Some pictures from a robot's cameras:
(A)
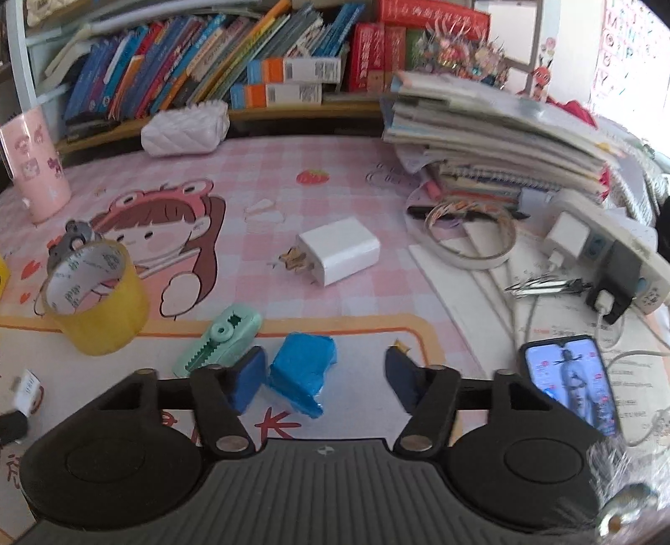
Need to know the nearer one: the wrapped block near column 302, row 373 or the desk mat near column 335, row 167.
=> wrapped block
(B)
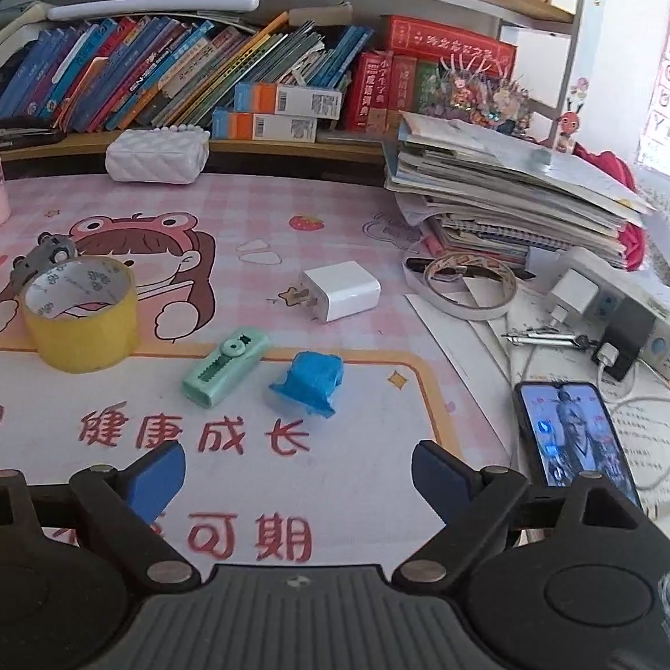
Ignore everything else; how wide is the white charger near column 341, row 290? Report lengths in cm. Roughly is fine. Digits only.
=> 6
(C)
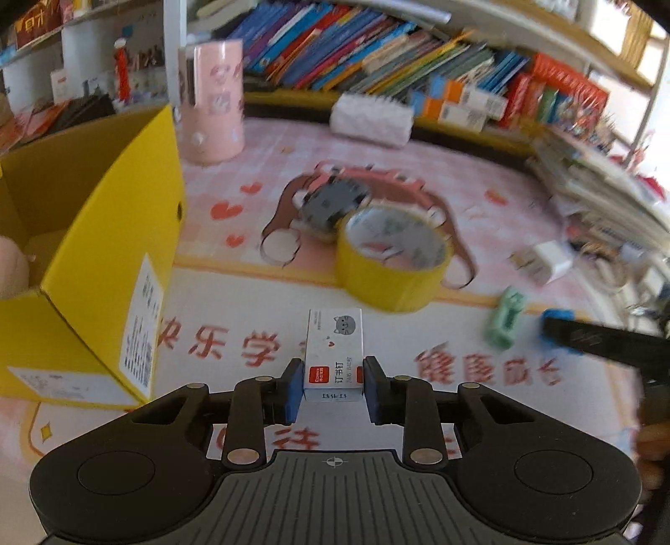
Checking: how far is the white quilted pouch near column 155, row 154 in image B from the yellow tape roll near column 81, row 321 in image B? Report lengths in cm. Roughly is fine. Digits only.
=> 32
